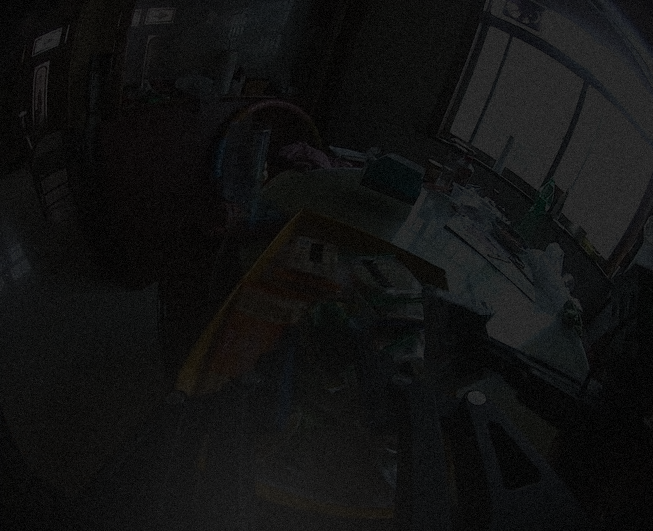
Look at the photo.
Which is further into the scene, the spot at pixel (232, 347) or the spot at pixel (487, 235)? The spot at pixel (487, 235)
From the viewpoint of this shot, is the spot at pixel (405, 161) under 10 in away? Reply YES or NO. NO
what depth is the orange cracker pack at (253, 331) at About 7.8 in
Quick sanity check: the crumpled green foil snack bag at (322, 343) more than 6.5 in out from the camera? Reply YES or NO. NO
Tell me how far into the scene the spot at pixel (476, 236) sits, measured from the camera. About 23.1 in
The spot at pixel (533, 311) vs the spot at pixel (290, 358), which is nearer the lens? The spot at pixel (290, 358)
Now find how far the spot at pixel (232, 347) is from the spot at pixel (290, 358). About 4.5 in
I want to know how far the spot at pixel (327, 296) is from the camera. About 9.5 in
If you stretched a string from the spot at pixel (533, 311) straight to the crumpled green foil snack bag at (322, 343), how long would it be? About 23.8 in
